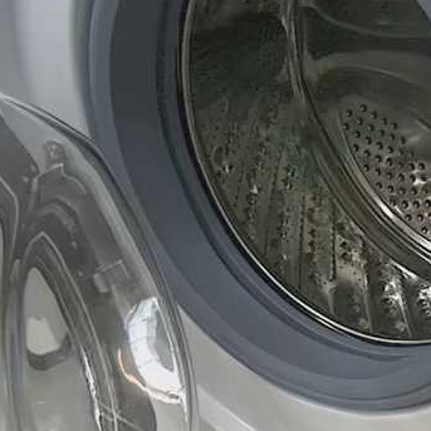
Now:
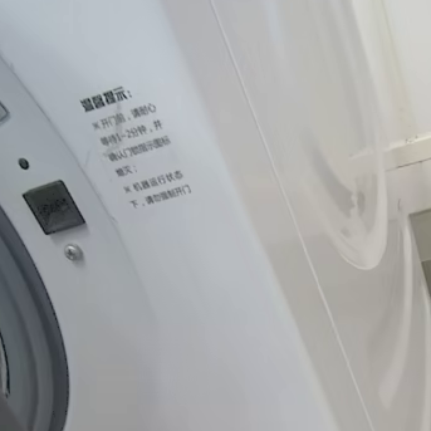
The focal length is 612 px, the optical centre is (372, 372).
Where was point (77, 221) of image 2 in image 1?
out of view
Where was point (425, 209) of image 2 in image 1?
out of view
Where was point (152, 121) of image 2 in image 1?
out of view
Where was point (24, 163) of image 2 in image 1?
out of view
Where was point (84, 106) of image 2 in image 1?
out of view
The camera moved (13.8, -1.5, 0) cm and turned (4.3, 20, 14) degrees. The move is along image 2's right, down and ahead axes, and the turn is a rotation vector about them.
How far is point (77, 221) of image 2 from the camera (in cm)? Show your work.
Same point in image 1: out of view, so can't triangulate
Estimated depth ~ 29.8 cm
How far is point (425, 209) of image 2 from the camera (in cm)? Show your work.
Same point in image 1: out of view, so can't triangulate
Estimated depth ~ 120.9 cm
